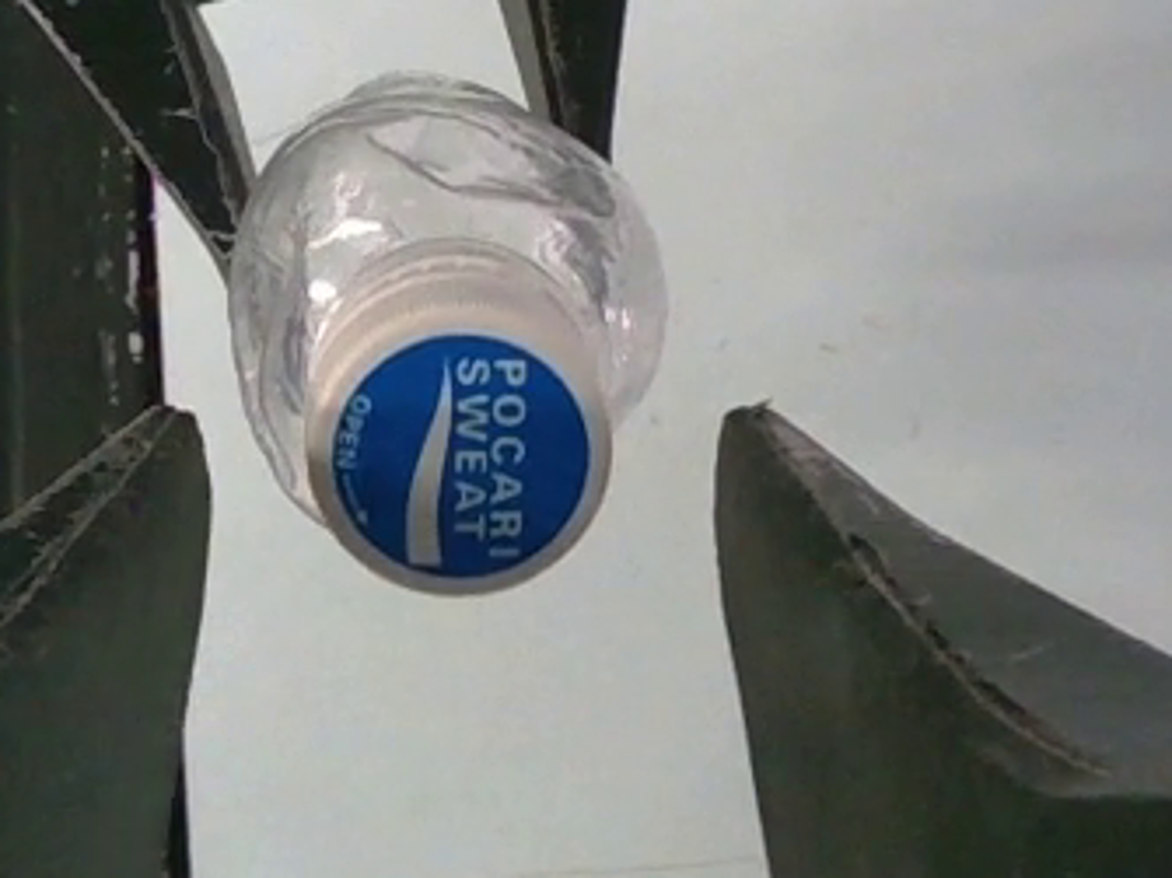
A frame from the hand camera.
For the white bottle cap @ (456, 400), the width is one inch.
